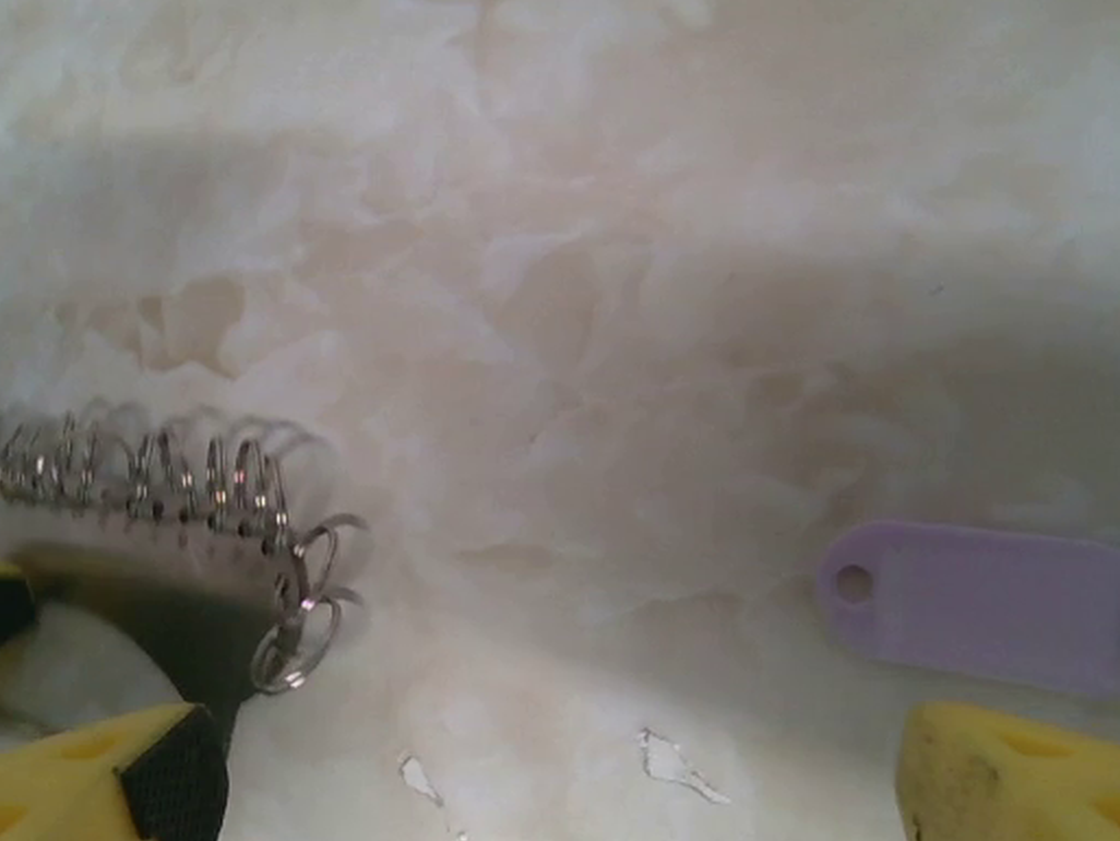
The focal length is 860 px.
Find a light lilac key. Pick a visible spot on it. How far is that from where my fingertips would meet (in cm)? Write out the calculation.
Where the fingertips would meet: pixel (560, 746), depth: about 9.3 cm
Light lilac key: pixel (1014, 608), depth: about 12.8 cm
Ahead = object depth - fingertip depth = 12.8 - 9.3 = 3.5 cm
Right of the fingertips: about 6.8 cm
Down from the fingertips: about -0.7 cm
Straight-line distance = sqrt(ahead^2 + right^2 + down^2) = sqrt(3.5^2 + 6.8^2 + (-0.7)^2) = 7.7 cm
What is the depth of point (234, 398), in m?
0.210
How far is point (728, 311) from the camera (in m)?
0.159
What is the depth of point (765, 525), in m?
0.148
